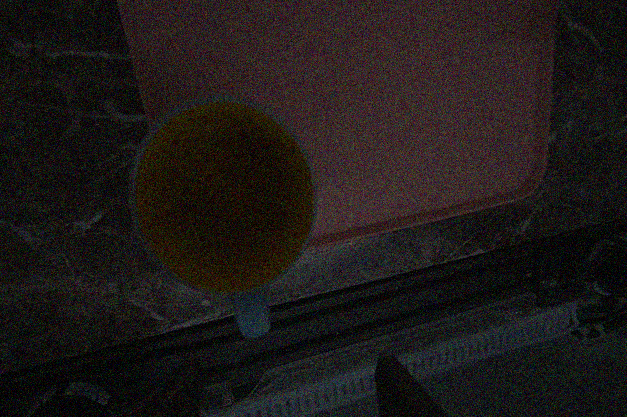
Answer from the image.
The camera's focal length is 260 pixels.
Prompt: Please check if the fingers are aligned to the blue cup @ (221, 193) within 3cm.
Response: no

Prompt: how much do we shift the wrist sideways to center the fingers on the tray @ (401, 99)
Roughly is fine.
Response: right by 11cm

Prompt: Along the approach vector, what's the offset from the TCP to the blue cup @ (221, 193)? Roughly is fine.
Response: roughly 15cm

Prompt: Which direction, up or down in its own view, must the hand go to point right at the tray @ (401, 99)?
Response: up

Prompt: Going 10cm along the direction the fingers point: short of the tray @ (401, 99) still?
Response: yes

